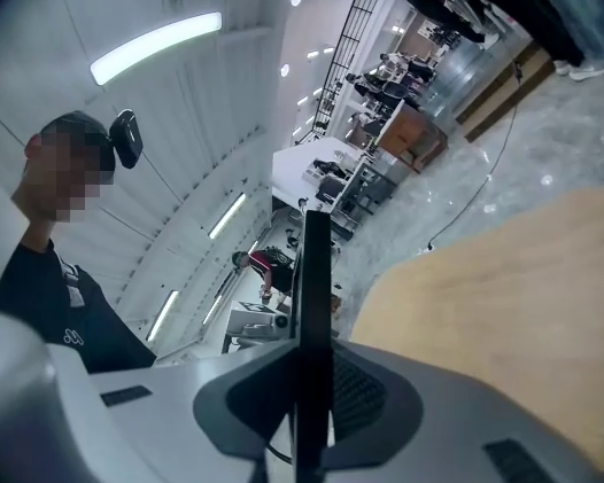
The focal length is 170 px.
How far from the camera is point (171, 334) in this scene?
10.904ft

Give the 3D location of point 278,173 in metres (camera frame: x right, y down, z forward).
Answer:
(-0.634, -1.810, 4.495)

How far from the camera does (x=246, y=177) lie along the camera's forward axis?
12.017 feet

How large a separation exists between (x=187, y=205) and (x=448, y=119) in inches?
148.03

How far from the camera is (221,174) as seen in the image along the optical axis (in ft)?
8.839

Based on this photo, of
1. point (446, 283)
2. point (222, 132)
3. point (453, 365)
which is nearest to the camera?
point (453, 365)

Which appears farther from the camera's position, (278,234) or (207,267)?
(278,234)

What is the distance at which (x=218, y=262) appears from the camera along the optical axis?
14.179 ft

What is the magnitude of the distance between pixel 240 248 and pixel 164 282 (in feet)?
7.204

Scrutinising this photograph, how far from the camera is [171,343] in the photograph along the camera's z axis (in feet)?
10.801

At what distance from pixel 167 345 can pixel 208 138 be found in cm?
445.6

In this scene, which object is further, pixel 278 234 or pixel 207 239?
pixel 278 234

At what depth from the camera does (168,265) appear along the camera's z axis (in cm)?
264.7

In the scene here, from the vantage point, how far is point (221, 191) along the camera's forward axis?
10.282ft

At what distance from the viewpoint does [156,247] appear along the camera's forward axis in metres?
2.133

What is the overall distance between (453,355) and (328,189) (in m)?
4.050

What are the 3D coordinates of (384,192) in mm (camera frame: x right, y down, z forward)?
(1482, -921, 2926)

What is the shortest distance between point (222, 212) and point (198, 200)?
1.112 metres

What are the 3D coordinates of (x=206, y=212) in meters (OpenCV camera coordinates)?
(-1.807, -0.559, 3.065)

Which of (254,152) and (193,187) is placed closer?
(193,187)

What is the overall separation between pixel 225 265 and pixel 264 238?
4.306 ft

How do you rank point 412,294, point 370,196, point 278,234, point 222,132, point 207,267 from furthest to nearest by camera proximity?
point 278,234, point 207,267, point 370,196, point 222,132, point 412,294

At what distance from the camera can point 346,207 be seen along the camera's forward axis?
3.890 metres
